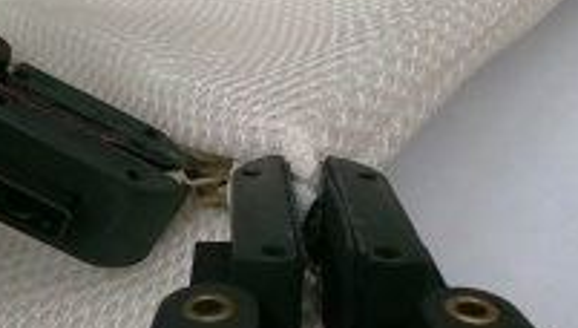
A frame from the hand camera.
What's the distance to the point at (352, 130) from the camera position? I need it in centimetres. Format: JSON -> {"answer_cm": 12.2}
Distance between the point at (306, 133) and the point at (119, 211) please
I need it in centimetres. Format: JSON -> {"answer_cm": 3.6}
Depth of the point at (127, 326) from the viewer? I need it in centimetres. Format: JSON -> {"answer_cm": 11.9}
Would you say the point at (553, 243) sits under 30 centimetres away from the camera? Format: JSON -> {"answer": true}
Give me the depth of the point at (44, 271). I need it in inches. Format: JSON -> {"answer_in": 5.3}
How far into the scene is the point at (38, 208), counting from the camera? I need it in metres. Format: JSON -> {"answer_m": 0.102}
